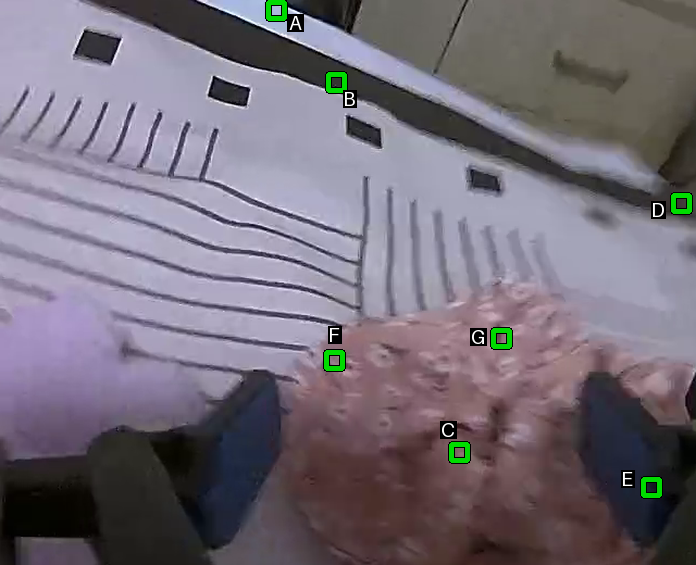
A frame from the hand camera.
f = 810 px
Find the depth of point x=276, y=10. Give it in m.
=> Close to 0.355 m.
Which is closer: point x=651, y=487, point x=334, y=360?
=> Point x=651, y=487, it seems.
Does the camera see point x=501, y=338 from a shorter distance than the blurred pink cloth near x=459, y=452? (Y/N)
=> N
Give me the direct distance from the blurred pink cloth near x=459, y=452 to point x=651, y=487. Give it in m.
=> Best guess: 0.075 m.
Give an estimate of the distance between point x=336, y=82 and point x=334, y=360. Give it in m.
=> I'd say 0.172 m.
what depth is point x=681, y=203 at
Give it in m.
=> The camera is 0.384 m from point x=681, y=203.
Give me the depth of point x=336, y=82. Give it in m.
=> 0.333 m from the camera.
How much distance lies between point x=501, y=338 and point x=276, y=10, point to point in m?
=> Straight line: 0.220 m.
